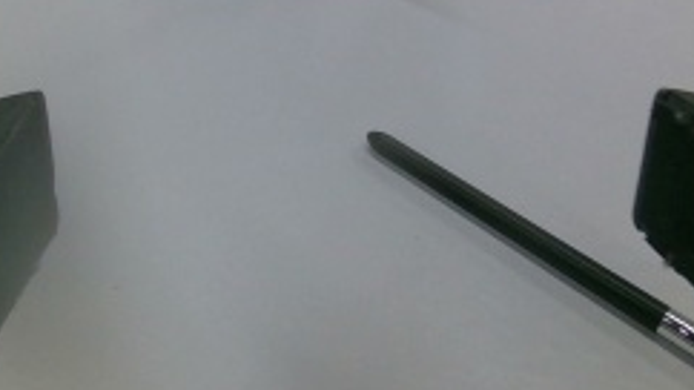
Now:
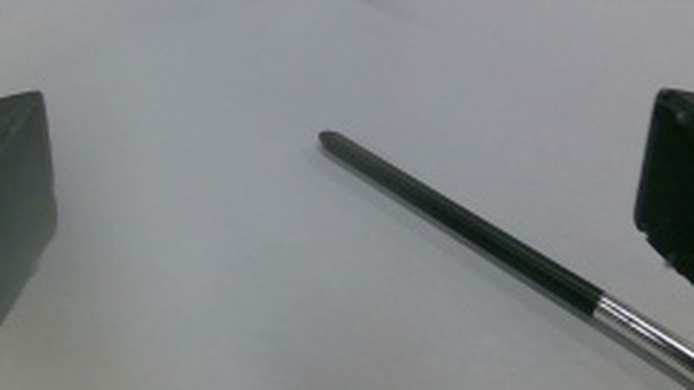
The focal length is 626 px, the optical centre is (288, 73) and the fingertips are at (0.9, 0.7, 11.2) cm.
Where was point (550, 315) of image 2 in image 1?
[612, 330]
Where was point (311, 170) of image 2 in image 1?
[356, 171]
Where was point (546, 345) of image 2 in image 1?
[608, 360]
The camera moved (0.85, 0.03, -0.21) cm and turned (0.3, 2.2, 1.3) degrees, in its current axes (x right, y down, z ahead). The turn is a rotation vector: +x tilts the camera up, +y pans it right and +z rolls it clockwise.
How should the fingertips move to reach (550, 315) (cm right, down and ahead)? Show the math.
Match in image 1: (612, 330)
Lens distortion: small
Corrected for the turn = (612, 330) rotated by (-0.3, -2.2, -1.3) degrees = (588, 322)
Disparity in x = 588 - 550 = 38 px
Pixels from centre = 588 - 288 = 300 px
Depth = (focal length * move right - pixels from centre * move ahead) / disparity = (626 * 0.85 - 300 * (-0.21)) / 38 = (532.1 - (-63)) / 38 = 595.1 / 38 = 15.7 cm
Right of the camera = (x - centre x) * depth / focal length = (550 - 288) * 15.7 / 626 = 6.6 cm
Down from the camera = (y - centre y) * depth / focal length = (315 - 73) * 15.7 / 626 = 6.1 cm
From the fingertips = (right, down, depth) - fingertips = (6.6, 6.1, 15.7) - (0.9, 0.7, 11.2) = (5.7, 5.4, 4.5) cm
Would the fingertips close on that exact spot? no
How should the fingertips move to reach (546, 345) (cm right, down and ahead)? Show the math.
Match in image 1: (608, 360)
Lens distortion: small
Corrected for the turn = (608, 360) rotated by (-0.3, -2.2, -1.3) degrees = (585, 352)
Disparity in x = 585 - 546 = 39 px
Pixels from centre = 585 - 288 = 297 px
Depth = (focal length * move right - pixels from centre * move ahead) / disparity = (626 * 0.85 - 297 * (-0.21)) / 39 = (532.1 - (-62.37)) / 39 = 594.47 / 39 = 15.2 cm
Right of the camera = (x - centre x) * depth / focal length = (546 - 288) * 15.2 / 626 = 6.3 cm
Down from the camera = (y - centre y) * depth / focal length = (345 - 73) * 15.2 / 626 = 6.6 cm
From the fingertips = (right, down, depth) - fingertips = (6.3, 6.6, 15.2) - (0.9, 0.7, 11.2) = (5.4, 5.9, 4.0) cm
Would the fingertips close on that exact spot? no
